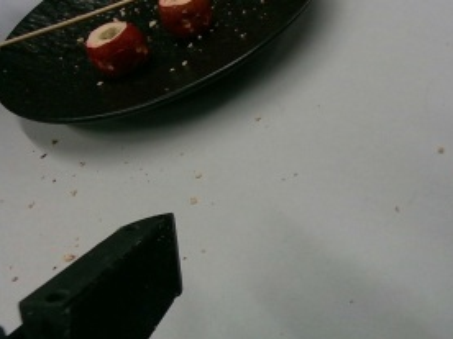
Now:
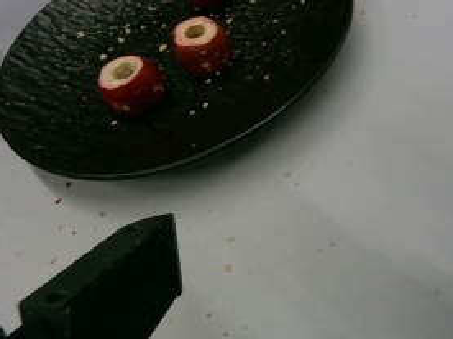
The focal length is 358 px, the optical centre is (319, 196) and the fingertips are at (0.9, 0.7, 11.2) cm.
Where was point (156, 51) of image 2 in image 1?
[147, 27]
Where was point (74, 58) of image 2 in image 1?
[72, 37]
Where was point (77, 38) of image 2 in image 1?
[77, 21]
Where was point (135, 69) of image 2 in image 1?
[119, 31]
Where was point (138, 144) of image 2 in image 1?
[118, 96]
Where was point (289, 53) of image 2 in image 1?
[265, 15]
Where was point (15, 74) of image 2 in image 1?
[16, 49]
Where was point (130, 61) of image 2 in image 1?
[117, 26]
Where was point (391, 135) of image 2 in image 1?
[360, 79]
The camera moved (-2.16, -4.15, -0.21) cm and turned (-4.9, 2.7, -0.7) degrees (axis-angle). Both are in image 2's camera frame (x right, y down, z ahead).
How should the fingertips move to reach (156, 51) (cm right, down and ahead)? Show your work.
In image 1: (147, 27)
Lens distortion: small
With the camera's turn undone = (147, 27) rotated by (4.9, -2.7, 0.7) degrees = (119, -19)
Parallax in y = -19 - 51 = -70 px
Pixels from centre = -19 - 196 = -215 px
Depth = (focal length * move down - pixels from centre * move ahead) / parallax = (358 * (-4.15) - (-215) * (-0.21)) / (-70) = (-1485.7 - 45.15) / (-70) = -1530.85 / (-70) = 21.9 cm
Right of the camera = (x - centre x) * depth / focal length = (156 - 319) * 21.9 / 358 = -10.0 cm
Down from the camera = (y - centre y) * depth / focal length = (51 - 196) * 21.9 / 358 = -8.9 cm
From the fingertips = (right, down, depth) - fingertips = (-10.0, -8.9, 21.9) - (0.9, 0.7, 11.2) = (-10.9, -9.6, 10.7) cm
If I closed now, would that point be between the fingertips? no
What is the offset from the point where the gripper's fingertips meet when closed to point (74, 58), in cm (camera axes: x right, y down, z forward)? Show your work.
In image 1: (72, 37)
Lens distortion: small
With the camera's turn undone = (72, 37) rotated by (4.9, -2.7, 0.7) degrees = (37, -11)
Parallax in y = -11 - 58 = -69 px
Pixels from centre = -11 - 196 = -207 px
Depth = (focal length * move down - pixels from centre * move ahead) / parallax = (358 * (-4.15) - (-207) * (-0.21)) / (-69) = (-1485.7 - 43.47) / (-69) = -1529.17 / (-69) = 22.2 cm
Right of the camera: about -15.3 cm
Down from the camera: about -8.7 cm
From the fingertips = (right, down, depth) - fingertips = (-15.3, -8.7, 22.2) - (0.9, 0.7, 11.2) = (-16.2, -9.4, 11.0) cm
If I closed now, would that point be between the fingertips? no
